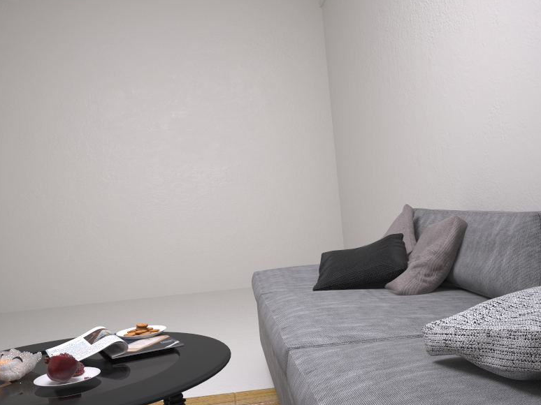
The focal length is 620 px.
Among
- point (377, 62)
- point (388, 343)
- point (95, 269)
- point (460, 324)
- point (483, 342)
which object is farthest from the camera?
point (95, 269)

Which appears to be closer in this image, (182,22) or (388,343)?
(388,343)

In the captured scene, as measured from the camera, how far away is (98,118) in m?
6.43

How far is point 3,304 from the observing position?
6335 mm

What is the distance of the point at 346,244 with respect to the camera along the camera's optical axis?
6507 millimetres

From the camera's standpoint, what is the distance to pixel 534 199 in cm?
259

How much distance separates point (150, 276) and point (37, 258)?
46.0 inches

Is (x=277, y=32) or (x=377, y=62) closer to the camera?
(x=377, y=62)

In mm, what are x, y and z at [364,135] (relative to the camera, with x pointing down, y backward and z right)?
(-574, -5319, 807)

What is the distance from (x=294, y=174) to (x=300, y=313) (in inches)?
174

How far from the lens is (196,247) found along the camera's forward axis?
6511 mm

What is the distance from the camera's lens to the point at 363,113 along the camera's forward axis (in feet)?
17.3

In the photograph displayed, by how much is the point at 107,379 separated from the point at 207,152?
16.5ft

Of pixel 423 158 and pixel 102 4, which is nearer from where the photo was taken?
pixel 423 158

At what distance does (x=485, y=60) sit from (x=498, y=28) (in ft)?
0.63

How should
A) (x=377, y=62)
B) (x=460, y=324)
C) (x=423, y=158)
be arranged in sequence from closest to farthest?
1. (x=460, y=324)
2. (x=423, y=158)
3. (x=377, y=62)

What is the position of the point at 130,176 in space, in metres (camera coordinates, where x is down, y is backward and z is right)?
(-0.27, -6.46, -1.46)

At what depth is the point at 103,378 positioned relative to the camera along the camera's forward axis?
5.35 ft

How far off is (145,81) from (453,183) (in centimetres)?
400

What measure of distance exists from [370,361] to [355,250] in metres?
1.36

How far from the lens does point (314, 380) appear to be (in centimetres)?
146

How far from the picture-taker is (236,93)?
21.5 feet

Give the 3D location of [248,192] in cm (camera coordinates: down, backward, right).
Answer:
(-11, -656, -23)
